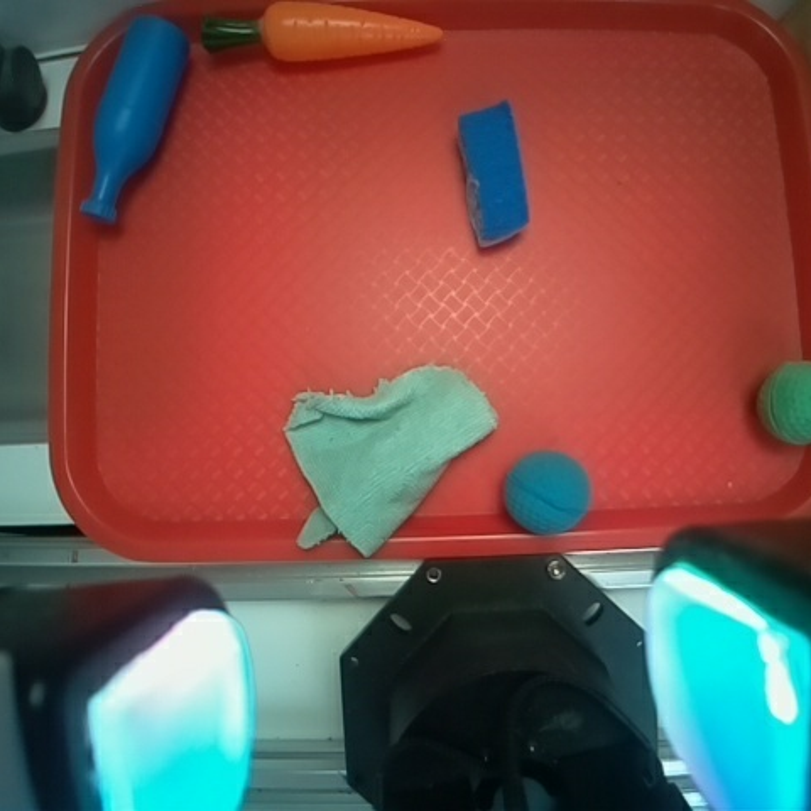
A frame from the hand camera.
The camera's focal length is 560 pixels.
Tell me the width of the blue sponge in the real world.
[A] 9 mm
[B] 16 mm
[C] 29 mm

C

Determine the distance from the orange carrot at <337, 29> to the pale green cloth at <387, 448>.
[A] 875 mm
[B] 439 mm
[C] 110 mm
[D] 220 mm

D

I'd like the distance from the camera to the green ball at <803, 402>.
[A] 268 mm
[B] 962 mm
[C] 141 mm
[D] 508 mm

A

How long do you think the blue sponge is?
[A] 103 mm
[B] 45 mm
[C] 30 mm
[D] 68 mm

D

